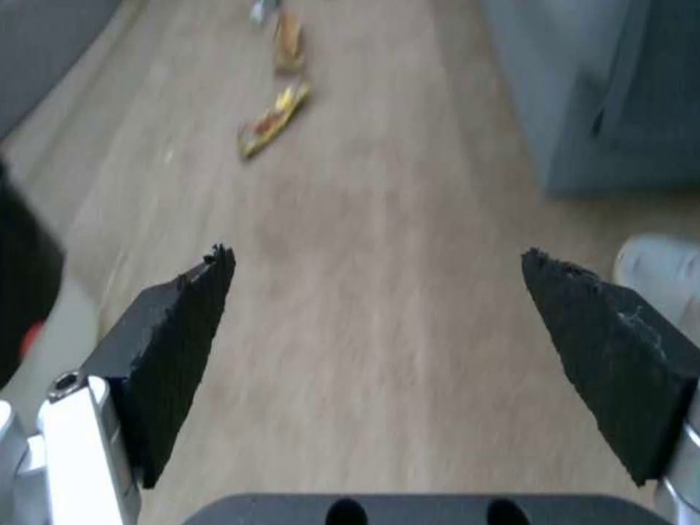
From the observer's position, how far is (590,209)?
52.8 cm

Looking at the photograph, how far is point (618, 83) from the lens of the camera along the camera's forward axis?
0.37 m

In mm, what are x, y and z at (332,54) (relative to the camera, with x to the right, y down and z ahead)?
(-42, -376, 863)

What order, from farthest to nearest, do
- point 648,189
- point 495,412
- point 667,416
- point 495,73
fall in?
1. point 495,73
2. point 648,189
3. point 495,412
4. point 667,416

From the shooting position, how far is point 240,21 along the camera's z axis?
1.04m

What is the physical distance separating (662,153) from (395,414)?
429 mm

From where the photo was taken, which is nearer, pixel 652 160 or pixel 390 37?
pixel 652 160

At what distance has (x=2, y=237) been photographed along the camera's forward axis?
41.5cm

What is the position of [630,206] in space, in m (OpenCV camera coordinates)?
(0.409, -0.062, 0.516)

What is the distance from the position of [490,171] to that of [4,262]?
26.47 inches

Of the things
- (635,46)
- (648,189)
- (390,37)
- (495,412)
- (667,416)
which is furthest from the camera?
(390,37)

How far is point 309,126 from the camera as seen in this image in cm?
74.1

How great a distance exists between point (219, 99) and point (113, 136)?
10.35 inches

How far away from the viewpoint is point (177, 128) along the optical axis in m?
0.83

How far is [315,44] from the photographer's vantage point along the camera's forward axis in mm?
901

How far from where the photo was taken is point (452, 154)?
2.068 feet

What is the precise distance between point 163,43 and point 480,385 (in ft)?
3.67

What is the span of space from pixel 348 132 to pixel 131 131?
1.777 ft

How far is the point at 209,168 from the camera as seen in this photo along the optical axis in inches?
28.75

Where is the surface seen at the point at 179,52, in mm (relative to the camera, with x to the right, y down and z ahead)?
(-483, -447, 1013)

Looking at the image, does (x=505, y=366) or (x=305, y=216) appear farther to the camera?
(x=305, y=216)

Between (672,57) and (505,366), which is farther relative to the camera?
(505,366)

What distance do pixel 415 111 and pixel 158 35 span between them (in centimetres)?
86.4
